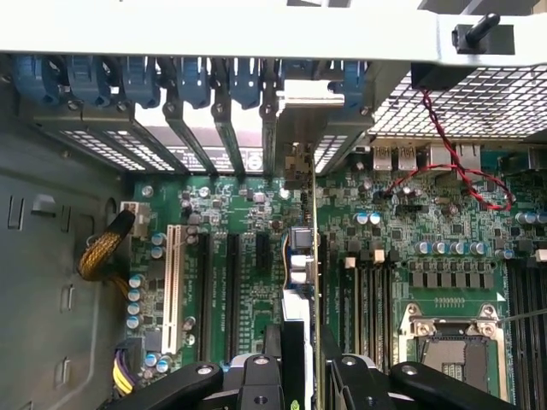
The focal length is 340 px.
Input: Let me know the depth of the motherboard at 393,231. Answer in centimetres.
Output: Close to 24.6 cm.
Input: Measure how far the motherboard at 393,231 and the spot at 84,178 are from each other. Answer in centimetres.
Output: My estimate is 20.8 cm.
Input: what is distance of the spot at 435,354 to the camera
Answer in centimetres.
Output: 23.5 cm, roughly.
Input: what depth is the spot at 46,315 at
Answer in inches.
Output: Looks like 6.4 in.
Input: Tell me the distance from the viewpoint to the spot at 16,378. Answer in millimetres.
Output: Approximately 144 mm.
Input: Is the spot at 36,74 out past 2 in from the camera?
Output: Yes
